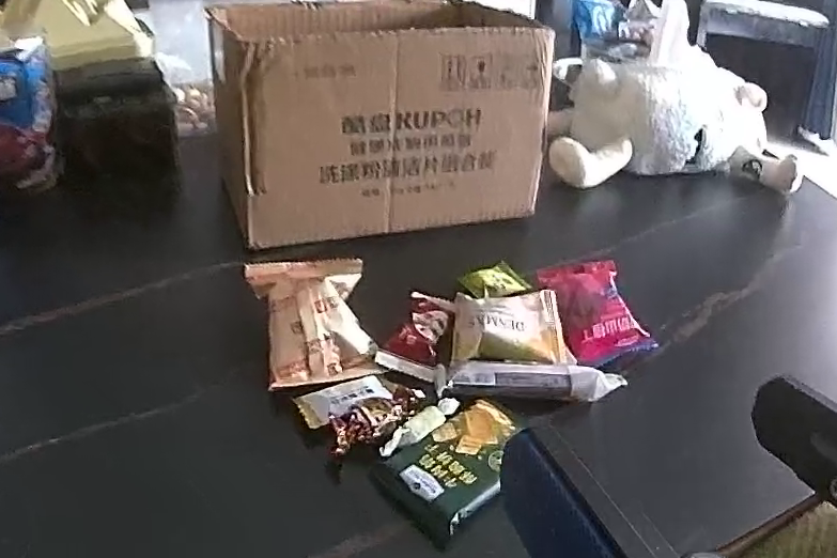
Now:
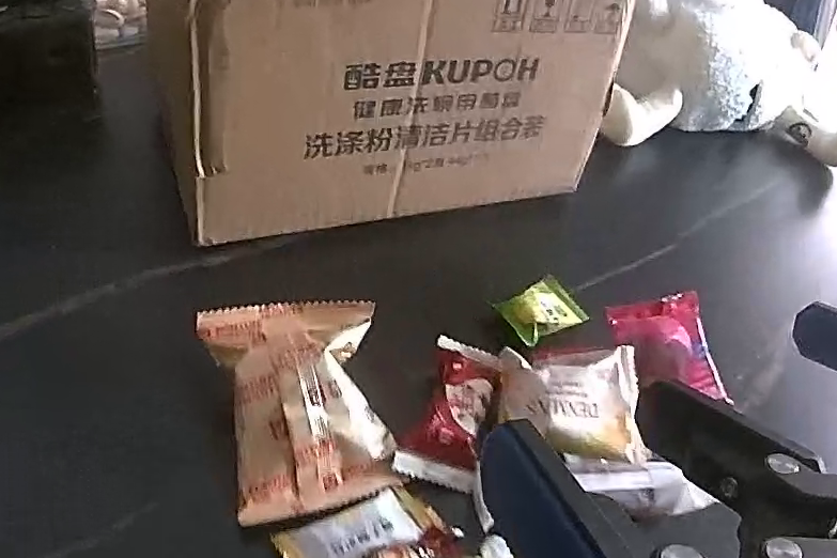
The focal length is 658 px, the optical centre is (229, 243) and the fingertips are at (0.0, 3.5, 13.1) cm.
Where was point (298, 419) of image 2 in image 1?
[309, 321]
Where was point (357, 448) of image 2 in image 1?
[350, 346]
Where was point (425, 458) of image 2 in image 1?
[399, 356]
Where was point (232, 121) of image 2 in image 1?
[270, 157]
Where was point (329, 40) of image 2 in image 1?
[331, 100]
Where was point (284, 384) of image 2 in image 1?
[300, 299]
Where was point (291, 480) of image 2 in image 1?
[305, 364]
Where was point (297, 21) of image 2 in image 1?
[309, 88]
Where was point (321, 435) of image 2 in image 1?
[324, 332]
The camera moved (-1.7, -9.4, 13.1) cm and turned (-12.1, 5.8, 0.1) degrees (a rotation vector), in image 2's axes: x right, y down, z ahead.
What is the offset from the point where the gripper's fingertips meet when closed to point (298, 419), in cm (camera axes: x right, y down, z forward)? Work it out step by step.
Match in image 1: (309, 321)
Lens distortion: small
Without the rotation = (309, 321) rotated by (12.1, -5.8, -0.1) degrees = (242, 181)
Shift in y = 181 - 419 = -238 px
Pixels from centre = 181 - 243 = -62 px
Depth = (focal length * move down - pixels from centre * move ahead) / shift = (658 * (-9.4) - (-62) * 13.1) / (-238) = (-6185.2 - (-812.2)) / (-238) = -5373 / (-238) = 22.6 cm
Right of the camera ~ 2.5 cm
Down from the camera ~ 6.2 cm
Offset = (right, down, depth) - fingertips = (2.5, 6.2, 22.6) - (0.0, 3.5, 13.1) = (2.5, 2.7, 9.5) cm
Between the fingers? no
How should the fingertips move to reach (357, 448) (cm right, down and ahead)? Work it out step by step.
Match in image 1: (350, 346)
Lens distortion: small
Without the rotation = (350, 346) rotated by (12.1, -5.8, -0.1) degrees = (281, 205)
Shift in y = 205 - 448 = -243 px
Pixels from centre = 205 - 243 = -38 px
Depth = (focal length * move down - pixels from centre * move ahead) / shift = (658 * (-9.4) - (-38) * 13.1) / (-243) = (-6185.2 - (-497.8)) / (-243) = -5687.4 / (-243) = 23.4 cm
Right of the camera ~ 4.8 cm
Down from the camera ~ 7.7 cm
Offset = (right, down, depth) - fingertips = (4.8, 7.7, 23.4) - (0.0, 3.5, 13.1) = (4.8, 4.2, 10.3) cm
Between the fingers? no
